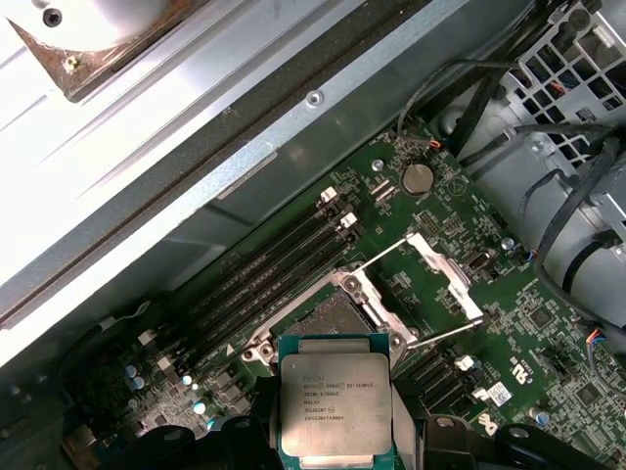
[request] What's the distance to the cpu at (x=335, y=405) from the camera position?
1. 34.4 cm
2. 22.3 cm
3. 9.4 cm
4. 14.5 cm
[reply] 4
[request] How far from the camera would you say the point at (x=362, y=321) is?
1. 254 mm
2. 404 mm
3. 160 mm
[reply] 1
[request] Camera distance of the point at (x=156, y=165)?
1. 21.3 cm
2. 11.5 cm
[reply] 2
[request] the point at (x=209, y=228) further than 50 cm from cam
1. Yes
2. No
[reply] 2
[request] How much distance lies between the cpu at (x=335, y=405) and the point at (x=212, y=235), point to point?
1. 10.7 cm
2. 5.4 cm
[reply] 1
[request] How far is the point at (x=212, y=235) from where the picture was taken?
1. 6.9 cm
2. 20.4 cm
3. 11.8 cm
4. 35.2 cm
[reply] 2
